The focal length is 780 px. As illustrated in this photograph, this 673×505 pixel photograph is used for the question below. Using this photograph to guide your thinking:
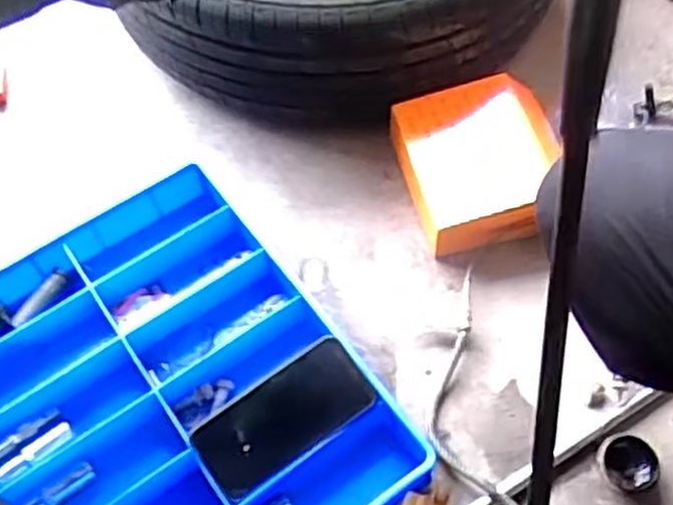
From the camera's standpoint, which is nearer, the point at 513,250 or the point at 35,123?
the point at 513,250

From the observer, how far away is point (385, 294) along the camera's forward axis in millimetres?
855

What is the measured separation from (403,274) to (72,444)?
38.0 cm

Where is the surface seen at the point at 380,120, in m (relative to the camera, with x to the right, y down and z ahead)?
(0.054, -0.159, 0.936)

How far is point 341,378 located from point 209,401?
0.137 m

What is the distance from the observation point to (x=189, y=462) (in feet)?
2.345

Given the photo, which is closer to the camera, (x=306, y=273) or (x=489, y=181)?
(x=306, y=273)

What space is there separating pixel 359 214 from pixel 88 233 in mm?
300

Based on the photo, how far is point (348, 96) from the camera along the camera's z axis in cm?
90.3

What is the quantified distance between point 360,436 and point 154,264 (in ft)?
0.979

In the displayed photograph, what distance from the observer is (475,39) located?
886 millimetres

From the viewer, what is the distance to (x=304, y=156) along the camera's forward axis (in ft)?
3.128

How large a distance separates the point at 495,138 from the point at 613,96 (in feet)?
0.531

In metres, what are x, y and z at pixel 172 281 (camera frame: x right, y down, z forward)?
(-0.178, 0.032, 0.862)

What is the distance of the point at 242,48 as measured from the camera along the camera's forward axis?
0.858m

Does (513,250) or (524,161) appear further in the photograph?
(524,161)

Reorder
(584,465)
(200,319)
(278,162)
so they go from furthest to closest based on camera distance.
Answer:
(278,162) > (200,319) > (584,465)

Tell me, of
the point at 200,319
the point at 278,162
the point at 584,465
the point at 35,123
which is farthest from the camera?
the point at 35,123

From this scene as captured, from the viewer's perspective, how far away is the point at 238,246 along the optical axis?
0.868m

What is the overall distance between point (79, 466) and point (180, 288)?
8.55 inches

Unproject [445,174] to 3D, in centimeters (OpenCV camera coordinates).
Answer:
(14.8, -10.6, 105.0)

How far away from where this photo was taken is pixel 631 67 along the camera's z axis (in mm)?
1003

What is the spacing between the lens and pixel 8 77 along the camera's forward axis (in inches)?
39.14
